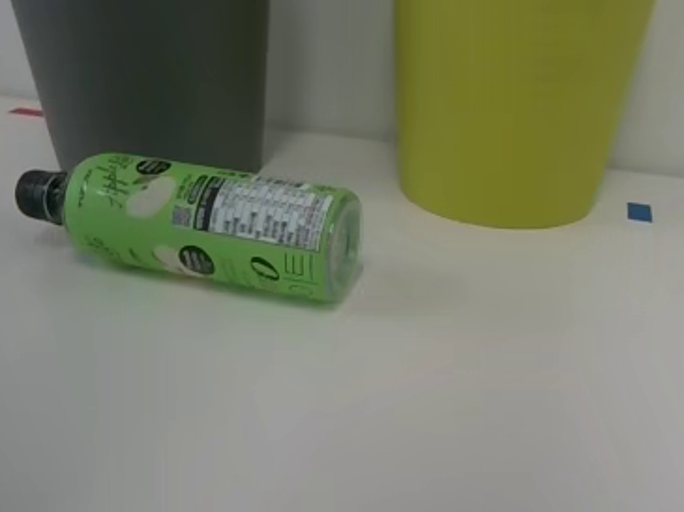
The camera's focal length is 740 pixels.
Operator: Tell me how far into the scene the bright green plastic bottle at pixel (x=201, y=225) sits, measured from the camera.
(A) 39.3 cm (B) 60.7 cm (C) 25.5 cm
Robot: A
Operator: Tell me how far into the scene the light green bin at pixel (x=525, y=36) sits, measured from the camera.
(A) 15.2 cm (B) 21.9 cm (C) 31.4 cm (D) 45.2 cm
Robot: D
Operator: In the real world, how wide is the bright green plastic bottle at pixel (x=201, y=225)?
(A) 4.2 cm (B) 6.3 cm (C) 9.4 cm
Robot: B
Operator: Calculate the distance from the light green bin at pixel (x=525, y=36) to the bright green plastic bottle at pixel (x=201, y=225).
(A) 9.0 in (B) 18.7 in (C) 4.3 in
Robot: A
